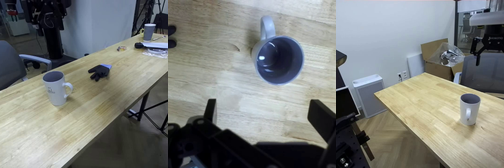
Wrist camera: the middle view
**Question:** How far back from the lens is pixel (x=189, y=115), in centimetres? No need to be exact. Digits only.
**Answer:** 44

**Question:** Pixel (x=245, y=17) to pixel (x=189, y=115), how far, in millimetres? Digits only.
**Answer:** 288

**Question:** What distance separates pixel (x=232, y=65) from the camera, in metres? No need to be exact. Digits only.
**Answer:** 0.42

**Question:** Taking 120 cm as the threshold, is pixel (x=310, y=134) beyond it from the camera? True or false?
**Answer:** False

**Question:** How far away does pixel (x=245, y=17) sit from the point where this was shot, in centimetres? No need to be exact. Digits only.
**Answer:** 39

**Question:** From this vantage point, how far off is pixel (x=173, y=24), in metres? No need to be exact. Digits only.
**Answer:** 0.38

